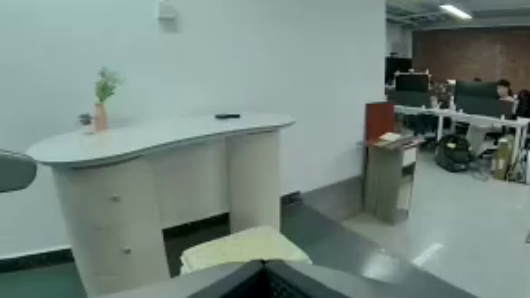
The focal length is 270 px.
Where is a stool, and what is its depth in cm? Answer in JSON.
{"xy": [238, 248], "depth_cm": 87.7}
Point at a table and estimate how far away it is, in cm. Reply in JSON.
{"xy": [157, 139], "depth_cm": 99.1}
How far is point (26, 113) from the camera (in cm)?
104.9
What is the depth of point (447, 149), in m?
3.178
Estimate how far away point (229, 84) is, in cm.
160.6
